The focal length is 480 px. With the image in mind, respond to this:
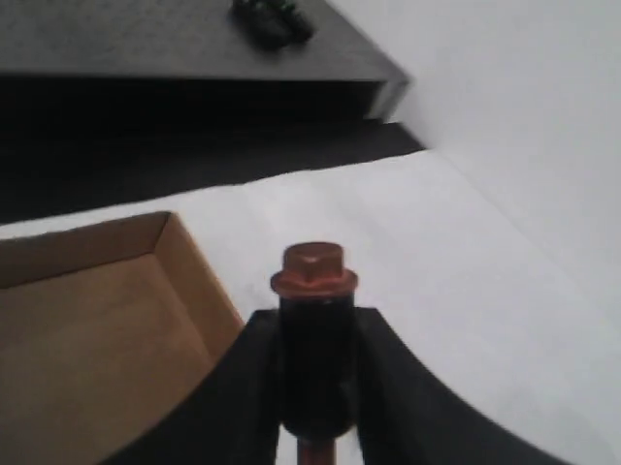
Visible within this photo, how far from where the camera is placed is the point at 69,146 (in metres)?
0.449

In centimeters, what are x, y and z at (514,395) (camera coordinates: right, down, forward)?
(19.4, 17.6, 46.2)

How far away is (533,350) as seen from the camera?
0.525 metres

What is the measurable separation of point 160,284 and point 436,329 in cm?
27.1

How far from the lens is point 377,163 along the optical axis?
677 mm

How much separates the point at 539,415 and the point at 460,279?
0.159 m

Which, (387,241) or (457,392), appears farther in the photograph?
(387,241)

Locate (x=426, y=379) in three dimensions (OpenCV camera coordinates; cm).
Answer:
(2.0, 2.9, 8.3)

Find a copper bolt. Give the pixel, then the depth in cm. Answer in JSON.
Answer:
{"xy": [312, 270], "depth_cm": 10.5}

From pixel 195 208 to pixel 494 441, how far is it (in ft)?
1.373

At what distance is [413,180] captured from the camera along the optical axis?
68.6cm

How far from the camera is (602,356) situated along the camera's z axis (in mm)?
571

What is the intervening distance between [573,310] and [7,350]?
0.594 meters

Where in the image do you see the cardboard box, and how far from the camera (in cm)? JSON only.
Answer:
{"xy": [199, 281], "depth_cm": 36.6}

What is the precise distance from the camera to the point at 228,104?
21.78 inches

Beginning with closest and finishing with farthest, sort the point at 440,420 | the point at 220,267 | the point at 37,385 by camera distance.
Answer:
the point at 440,420 < the point at 37,385 < the point at 220,267

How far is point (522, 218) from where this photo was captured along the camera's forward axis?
24.11 inches

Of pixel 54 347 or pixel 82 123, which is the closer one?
pixel 54 347

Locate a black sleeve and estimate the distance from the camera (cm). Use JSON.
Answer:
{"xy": [312, 359], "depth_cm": 10.3}

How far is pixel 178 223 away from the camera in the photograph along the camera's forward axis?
0.380m
